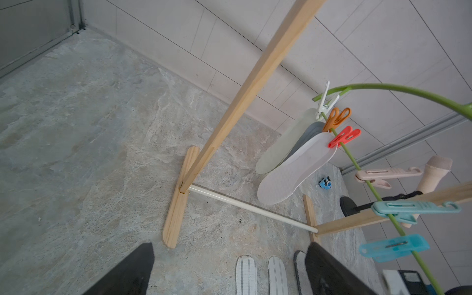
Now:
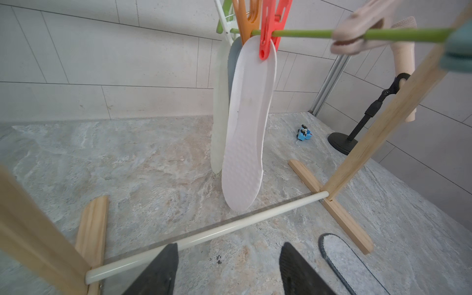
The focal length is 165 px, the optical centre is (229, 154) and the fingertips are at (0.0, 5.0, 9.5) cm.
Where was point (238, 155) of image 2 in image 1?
[283, 176]
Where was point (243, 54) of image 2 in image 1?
[319, 136]
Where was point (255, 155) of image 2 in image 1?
[293, 184]
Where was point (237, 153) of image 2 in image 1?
[283, 175]
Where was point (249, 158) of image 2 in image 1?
[288, 182]
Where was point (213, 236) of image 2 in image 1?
[242, 207]
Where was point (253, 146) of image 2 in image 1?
[295, 178]
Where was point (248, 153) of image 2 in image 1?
[290, 179]
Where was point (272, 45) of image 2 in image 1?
[336, 146]
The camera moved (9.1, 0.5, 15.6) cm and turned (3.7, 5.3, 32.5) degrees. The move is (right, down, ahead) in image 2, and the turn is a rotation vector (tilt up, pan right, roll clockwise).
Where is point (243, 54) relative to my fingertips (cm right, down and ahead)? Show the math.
Match in image 1: (319, 136)
Lens distortion: small, but non-square pixels can throw off triangulation
Depth by eye ≈ 16.5 cm
Right of the camera ≈ 1.4 cm
Down from the camera ≈ -9.3 cm
From the fingertips = (right, down, depth) − fingertips = (1.4, -9.3, 16.5) − (0.0, 5.0, 9.5) = (1.4, -14.3, 7.0) cm
Is that point where the fingertips would close? no
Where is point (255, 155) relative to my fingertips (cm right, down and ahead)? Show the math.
Match in image 1: (293, 184)
Lens distortion: small
Without the rotation = (293, 184) rotated by (-3.7, -5.3, -32.5) degrees = (286, 159)
Shift in x = 286 − 255 = 31 px
Pixels from centre = 286 − 229 = 57 px
Depth = (focal length × move right − pixels from centre × move ahead) / shift = (165 × 9.1 − 57 × 15.6) / 31 = (1501.5 − 889.2) / 31 = 612.3 / 31 = 19.8 cm
Right of the camera = (x − centre x) × depth / focal length = (255 − 229) × 19.8 / 165 = 3.1 cm
Down from the camera = (y − centre y) × depth / focal length = (155 − 154) × 19.8 / 165 = 0.1 cm
From the fingertips = (right, down, depth) − fingertips = (3.1, 0.1, 19.8) − (0.0, 5.0, 9.5) = (3.1, -4.9, 10.3) cm
Is that point where the fingertips would close? no
